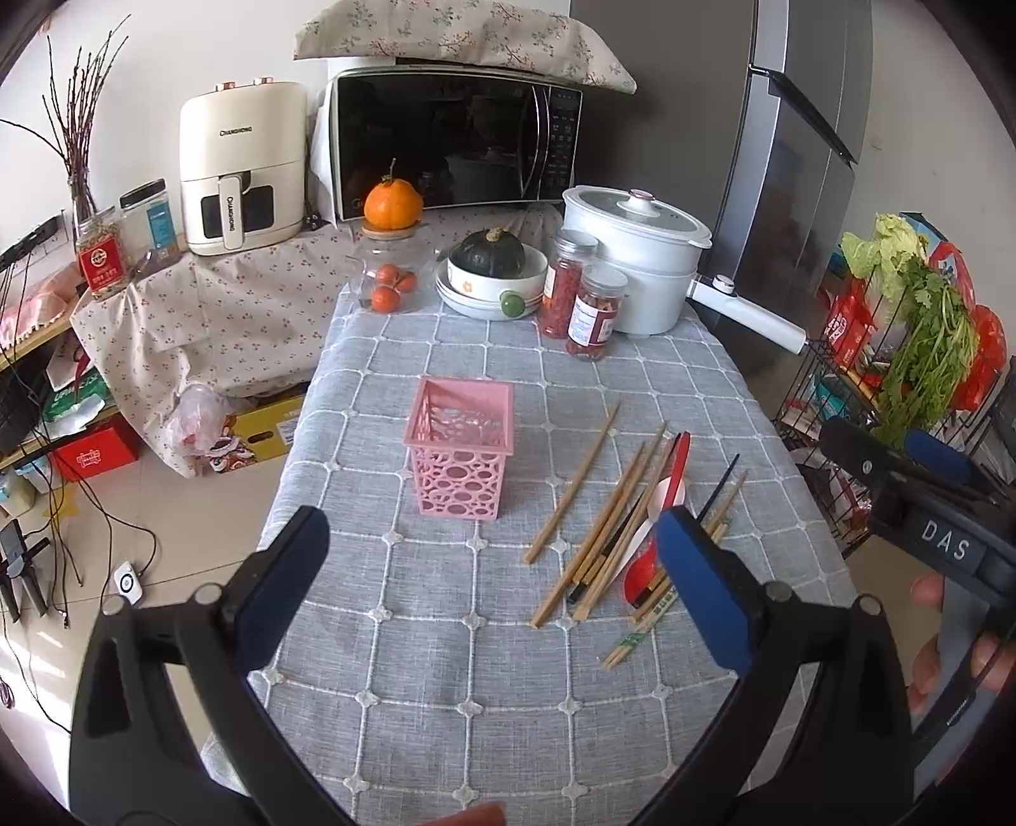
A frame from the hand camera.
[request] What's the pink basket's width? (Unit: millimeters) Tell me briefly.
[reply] Something like 72 millimeters.
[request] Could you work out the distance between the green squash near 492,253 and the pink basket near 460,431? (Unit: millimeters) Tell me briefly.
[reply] Around 290 millimeters, point to point.
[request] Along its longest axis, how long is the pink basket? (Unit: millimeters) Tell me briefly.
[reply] Around 117 millimeters, longest side.
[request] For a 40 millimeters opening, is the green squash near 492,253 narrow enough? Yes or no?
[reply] no
